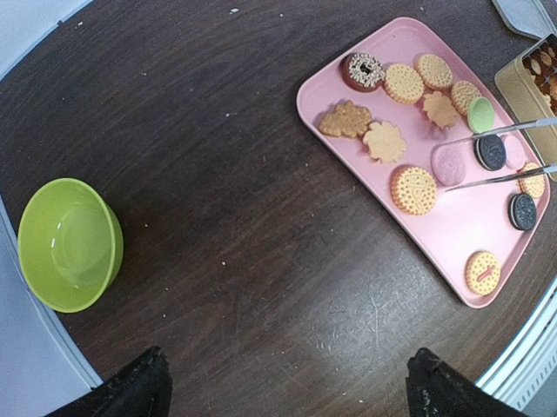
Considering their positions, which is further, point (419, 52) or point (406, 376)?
point (419, 52)

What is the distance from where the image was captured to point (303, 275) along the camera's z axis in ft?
0.856

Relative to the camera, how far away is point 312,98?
0.894ft

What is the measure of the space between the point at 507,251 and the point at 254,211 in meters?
0.296

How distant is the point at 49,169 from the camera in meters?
0.248

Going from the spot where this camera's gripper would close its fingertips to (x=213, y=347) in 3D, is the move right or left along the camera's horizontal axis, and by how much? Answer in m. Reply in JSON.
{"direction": "left", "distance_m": 0.068}

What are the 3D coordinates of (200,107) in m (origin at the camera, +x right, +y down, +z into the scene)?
(-0.084, -0.109, 0.267)

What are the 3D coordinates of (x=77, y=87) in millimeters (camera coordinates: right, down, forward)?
(-242, -151, 258)

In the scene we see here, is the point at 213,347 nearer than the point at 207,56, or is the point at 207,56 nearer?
the point at 213,347

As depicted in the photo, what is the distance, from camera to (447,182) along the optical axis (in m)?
0.275

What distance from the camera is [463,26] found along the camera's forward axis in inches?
12.10

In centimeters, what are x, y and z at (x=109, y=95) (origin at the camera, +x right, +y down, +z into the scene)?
(-19.2, -13.3, 26.0)

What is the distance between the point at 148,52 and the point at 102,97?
72 millimetres

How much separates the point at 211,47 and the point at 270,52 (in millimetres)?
64

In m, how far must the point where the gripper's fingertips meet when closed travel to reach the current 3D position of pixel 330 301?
0.174

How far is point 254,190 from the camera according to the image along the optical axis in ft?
0.866

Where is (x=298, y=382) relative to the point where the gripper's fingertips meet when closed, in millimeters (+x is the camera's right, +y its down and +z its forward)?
(11, 106, 158)

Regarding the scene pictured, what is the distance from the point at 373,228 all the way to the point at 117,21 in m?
0.390

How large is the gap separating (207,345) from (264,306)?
6.6 centimetres

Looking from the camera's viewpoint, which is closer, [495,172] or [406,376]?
[406,376]

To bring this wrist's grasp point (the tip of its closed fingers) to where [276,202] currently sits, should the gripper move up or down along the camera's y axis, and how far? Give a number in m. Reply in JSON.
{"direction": "up", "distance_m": 0.066}

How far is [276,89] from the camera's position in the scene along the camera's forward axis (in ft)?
0.899

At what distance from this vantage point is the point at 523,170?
0.282 metres

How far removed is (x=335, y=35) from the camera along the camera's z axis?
0.286 metres

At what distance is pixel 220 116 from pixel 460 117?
266 millimetres
